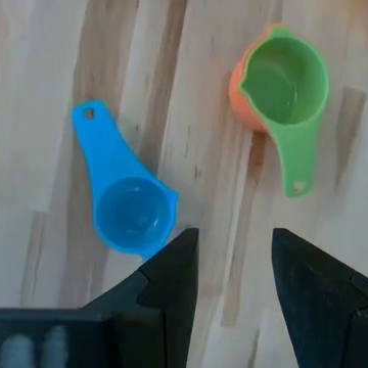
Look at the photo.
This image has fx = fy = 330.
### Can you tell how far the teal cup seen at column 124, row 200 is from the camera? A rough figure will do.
289 mm

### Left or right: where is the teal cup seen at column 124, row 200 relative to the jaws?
Left

